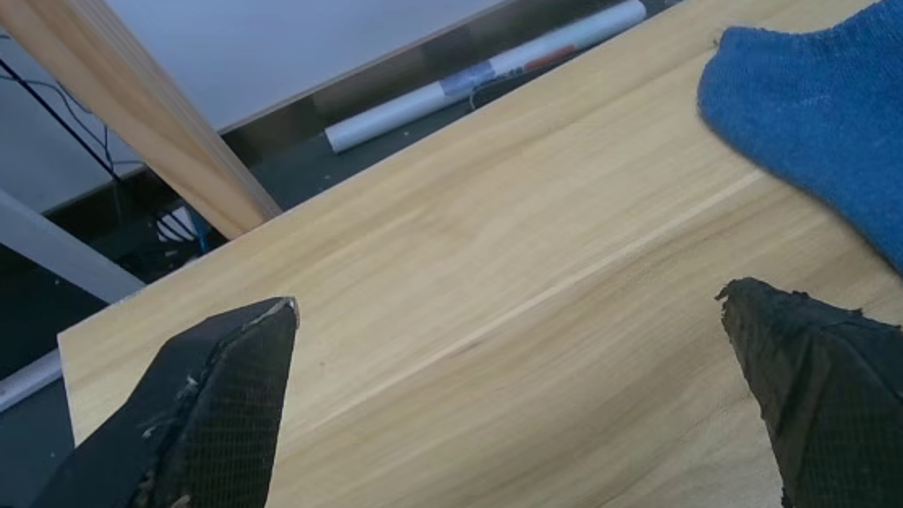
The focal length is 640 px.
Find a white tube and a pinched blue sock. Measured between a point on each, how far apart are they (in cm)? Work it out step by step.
White tube: at (482, 73), depth ≈ 107.2 cm
Pinched blue sock: at (864, 111), depth ≈ 27.5 cm
Difference across the image ≈ 28.7 cm
Depth difference = 107.2 - 27.5 = 79.7 cm
Total distance = sqrt(difference across the image^2 + depth difference^2) = sqrt(28.7^2 + 79.7^2) = 84.7 cm
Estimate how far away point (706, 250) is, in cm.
26.4
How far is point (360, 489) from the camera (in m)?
0.244
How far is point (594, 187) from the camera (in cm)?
29.2
